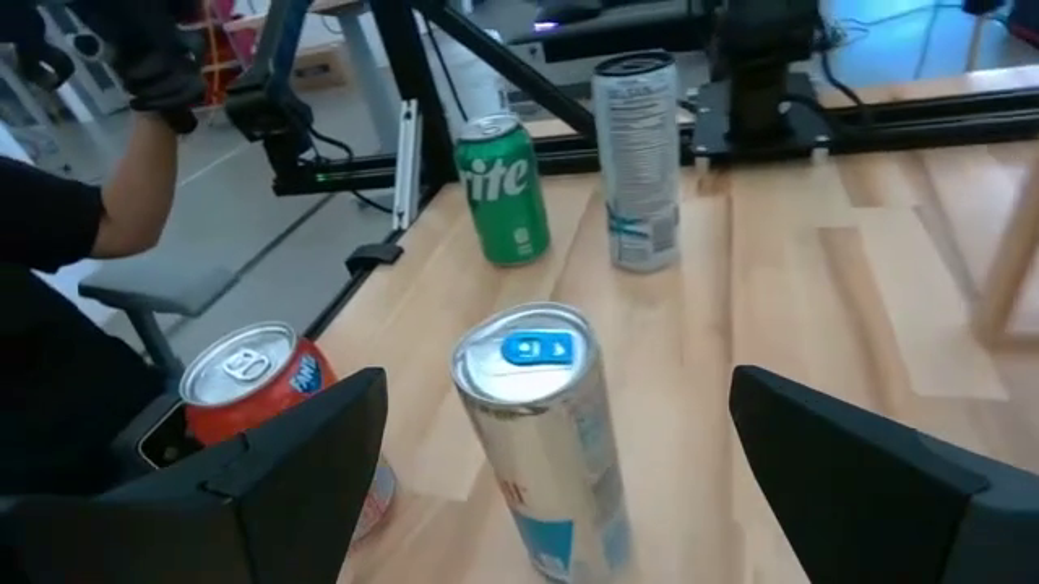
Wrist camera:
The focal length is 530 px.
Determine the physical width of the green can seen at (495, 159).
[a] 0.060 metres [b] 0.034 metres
a

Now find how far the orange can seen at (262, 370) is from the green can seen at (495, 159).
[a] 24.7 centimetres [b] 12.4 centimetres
a

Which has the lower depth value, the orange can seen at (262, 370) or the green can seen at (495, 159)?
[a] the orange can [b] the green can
a

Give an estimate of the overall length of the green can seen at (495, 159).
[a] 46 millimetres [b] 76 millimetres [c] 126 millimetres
c

